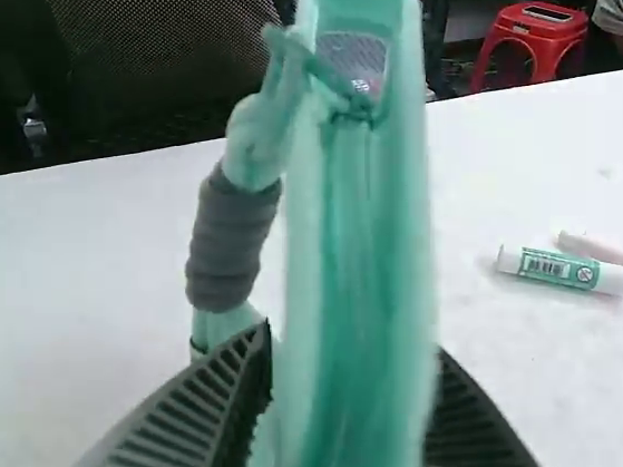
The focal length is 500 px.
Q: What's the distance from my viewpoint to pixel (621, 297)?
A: Roughly 12.5 in.
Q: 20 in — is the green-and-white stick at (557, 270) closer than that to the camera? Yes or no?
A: Yes.
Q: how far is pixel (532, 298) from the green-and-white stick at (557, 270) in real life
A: Roughly 1.0 in.
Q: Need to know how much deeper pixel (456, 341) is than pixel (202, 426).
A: Roughly 7.9 in.
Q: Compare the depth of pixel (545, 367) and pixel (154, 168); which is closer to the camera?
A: Pixel (545, 367).
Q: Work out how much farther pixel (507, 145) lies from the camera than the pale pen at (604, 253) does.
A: Roughly 4.3 in.
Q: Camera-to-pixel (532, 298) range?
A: Roughly 12.6 in.
